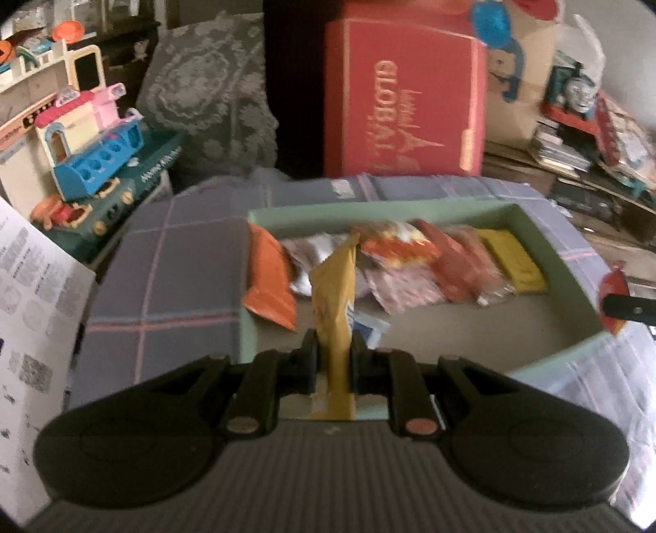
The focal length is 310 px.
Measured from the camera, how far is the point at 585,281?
1.192 ft

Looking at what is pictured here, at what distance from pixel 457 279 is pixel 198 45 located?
40.84 inches

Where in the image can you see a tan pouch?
(334, 295)

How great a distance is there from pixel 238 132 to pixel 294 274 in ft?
2.246

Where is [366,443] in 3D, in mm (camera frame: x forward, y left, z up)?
(54, -7, -37)

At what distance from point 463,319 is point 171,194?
0.853 meters

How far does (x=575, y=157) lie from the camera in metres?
0.618

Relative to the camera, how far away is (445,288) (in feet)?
1.112

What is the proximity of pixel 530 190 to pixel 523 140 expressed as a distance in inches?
8.20

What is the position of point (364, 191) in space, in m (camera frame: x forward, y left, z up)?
(0.484, -0.054, 0.116)

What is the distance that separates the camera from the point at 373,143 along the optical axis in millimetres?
573

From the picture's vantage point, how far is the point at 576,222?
78.7 cm

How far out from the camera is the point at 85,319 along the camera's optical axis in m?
0.383

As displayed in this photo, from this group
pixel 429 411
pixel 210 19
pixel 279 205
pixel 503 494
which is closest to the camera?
pixel 503 494

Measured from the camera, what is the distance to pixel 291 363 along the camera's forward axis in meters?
0.098

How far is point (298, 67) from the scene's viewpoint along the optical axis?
0.661 m

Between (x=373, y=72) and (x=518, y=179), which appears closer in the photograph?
(x=373, y=72)

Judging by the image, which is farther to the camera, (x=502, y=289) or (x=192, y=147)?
(x=192, y=147)
